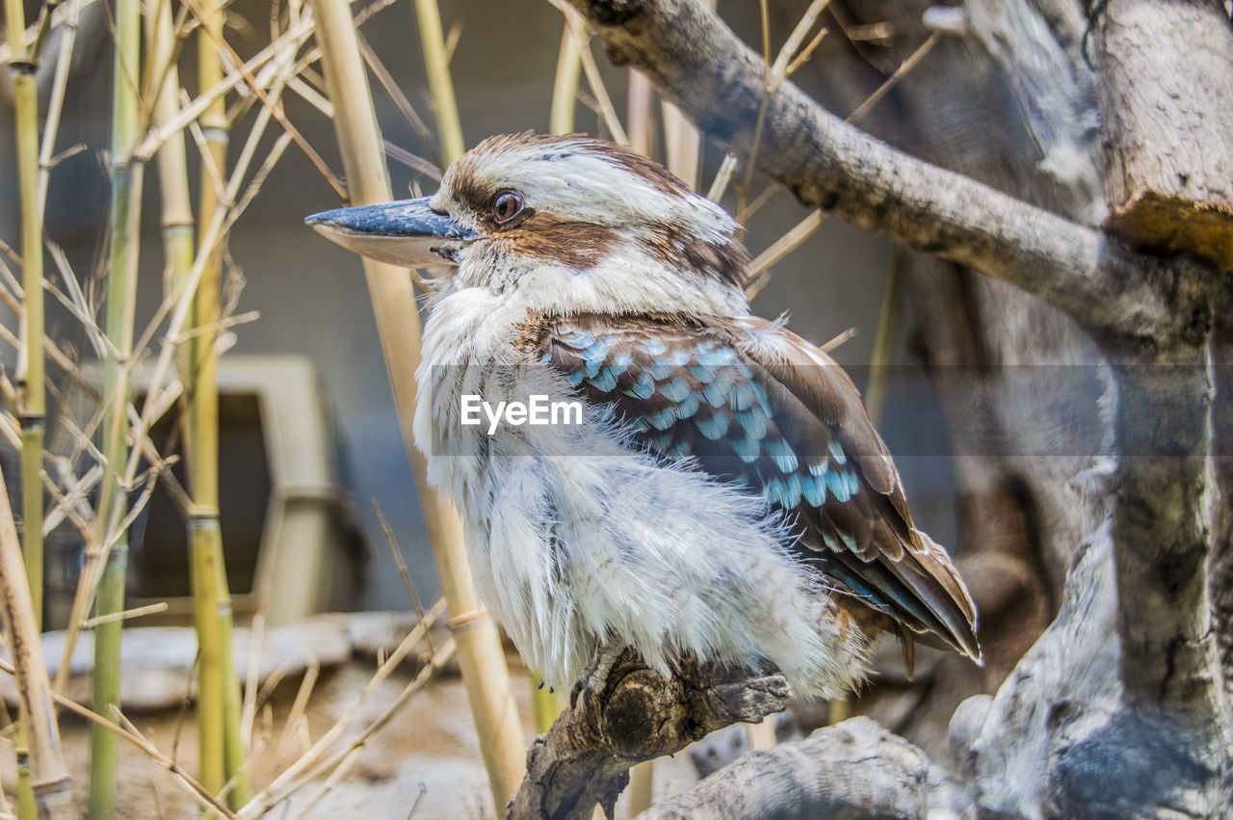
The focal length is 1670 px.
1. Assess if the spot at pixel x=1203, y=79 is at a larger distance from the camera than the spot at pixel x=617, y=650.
yes
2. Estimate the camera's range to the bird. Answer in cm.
55.2 centimetres
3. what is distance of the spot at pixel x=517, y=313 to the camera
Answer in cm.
56.9 centimetres
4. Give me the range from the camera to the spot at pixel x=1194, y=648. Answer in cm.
59.9 centimetres
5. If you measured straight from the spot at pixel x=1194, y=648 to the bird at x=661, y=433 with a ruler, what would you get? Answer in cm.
21.3 centimetres
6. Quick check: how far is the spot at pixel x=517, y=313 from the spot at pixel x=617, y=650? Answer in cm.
12.0 centimetres
